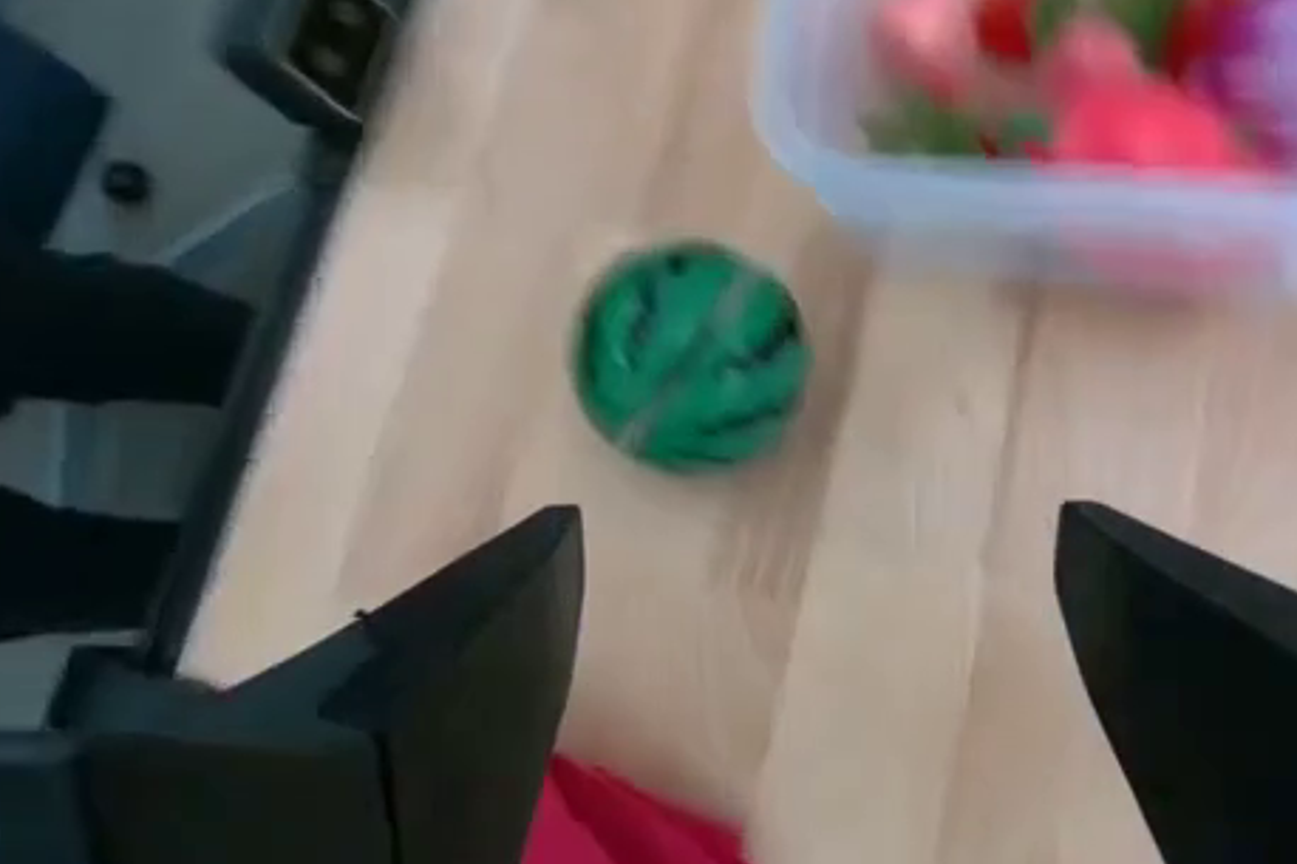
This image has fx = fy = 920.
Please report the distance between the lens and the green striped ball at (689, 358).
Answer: About 0.213m from the camera.
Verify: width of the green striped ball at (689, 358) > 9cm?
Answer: No
